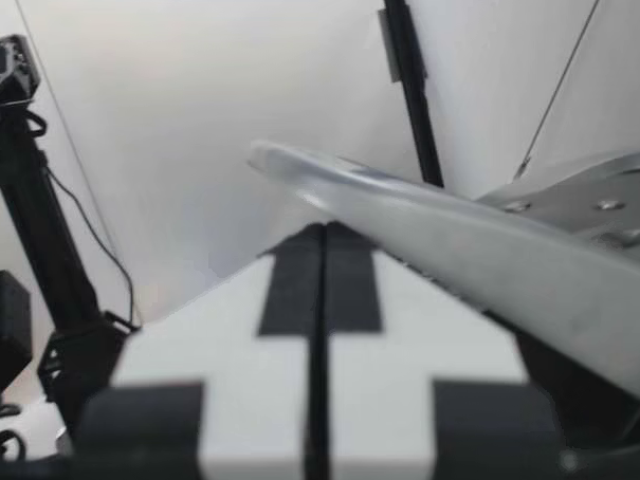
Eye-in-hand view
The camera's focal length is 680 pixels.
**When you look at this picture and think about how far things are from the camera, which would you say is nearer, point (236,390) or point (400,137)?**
point (236,390)

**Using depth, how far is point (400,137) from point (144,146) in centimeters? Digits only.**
35.3

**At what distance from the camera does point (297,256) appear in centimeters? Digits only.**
9.6

